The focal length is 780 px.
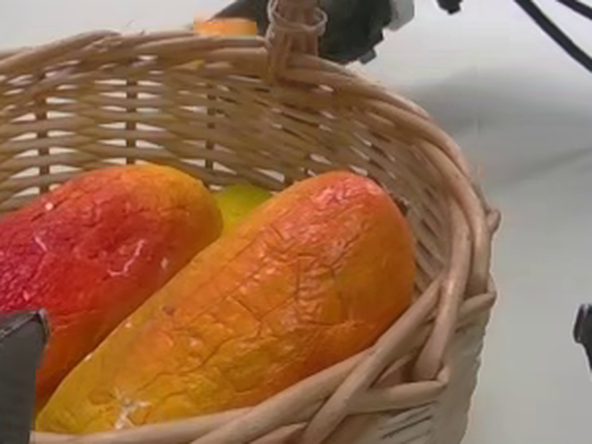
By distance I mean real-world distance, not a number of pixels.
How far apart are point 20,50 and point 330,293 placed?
0.511ft

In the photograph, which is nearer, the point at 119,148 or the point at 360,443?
the point at 360,443

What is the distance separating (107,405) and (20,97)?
0.157m

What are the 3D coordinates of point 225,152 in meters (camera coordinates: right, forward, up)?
(-0.027, 0.296, 0.026)

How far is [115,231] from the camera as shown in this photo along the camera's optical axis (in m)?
0.209

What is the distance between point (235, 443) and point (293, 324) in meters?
0.047

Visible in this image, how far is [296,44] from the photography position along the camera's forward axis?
0.264 metres

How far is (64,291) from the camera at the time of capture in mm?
192

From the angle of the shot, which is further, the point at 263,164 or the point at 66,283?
the point at 263,164

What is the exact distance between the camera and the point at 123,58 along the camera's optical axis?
0.283 metres

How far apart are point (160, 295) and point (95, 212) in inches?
1.53

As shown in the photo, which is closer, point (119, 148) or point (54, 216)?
point (54, 216)

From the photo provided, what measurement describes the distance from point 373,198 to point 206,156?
11.0 cm

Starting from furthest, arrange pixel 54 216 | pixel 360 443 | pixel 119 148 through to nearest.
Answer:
pixel 119 148 > pixel 54 216 > pixel 360 443

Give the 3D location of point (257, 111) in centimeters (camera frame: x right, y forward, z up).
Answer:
(-1.4, 28.6, 4.0)

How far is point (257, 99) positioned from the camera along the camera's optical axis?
0.932 feet

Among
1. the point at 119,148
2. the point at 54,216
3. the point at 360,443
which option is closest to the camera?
the point at 360,443

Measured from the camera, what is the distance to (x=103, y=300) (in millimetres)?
196

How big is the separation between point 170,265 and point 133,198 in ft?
0.075

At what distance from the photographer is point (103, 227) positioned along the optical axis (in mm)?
209

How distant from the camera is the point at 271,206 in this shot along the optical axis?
0.206m

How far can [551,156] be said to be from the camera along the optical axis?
414 millimetres

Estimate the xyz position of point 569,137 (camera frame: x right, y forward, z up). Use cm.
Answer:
(14.4, 43.0, 4.4)
